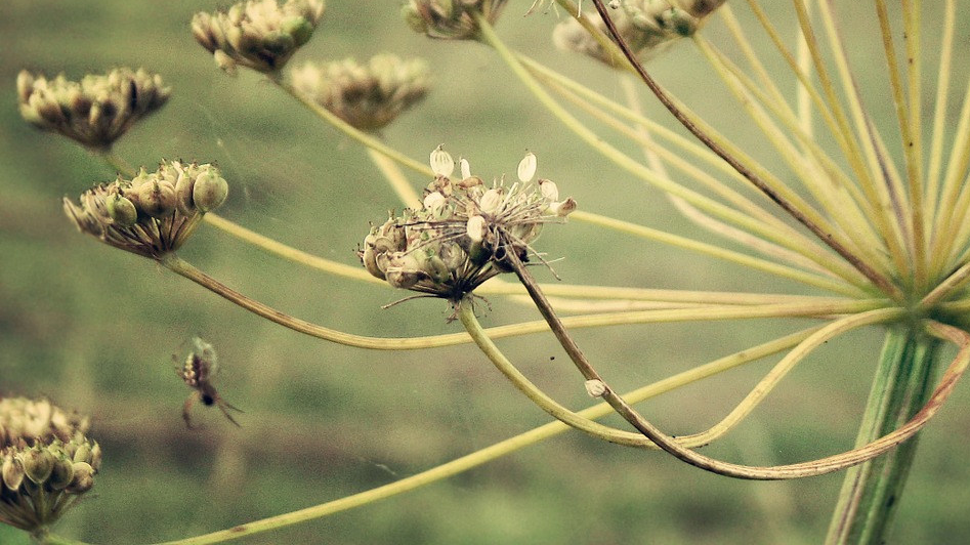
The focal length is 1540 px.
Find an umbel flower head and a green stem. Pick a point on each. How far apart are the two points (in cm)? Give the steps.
Umbel flower head: pixel (462, 231), depth ≈ 19.6 cm
Green stem: pixel (733, 158), depth ≈ 22.0 cm
Difference in the image plane ≈ 3.7 cm
Depth difference = 22.0 - 19.6 = 2.4 cm
Distance = sqrt(difference in the image plane^2 + depth difference^2) = sqrt(3.7^2 + 2.4^2) = 4.4 cm
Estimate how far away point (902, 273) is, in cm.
24.8
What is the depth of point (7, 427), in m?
0.24
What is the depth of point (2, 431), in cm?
24.2
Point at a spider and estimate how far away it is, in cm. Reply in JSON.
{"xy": [201, 380], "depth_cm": 27.0}
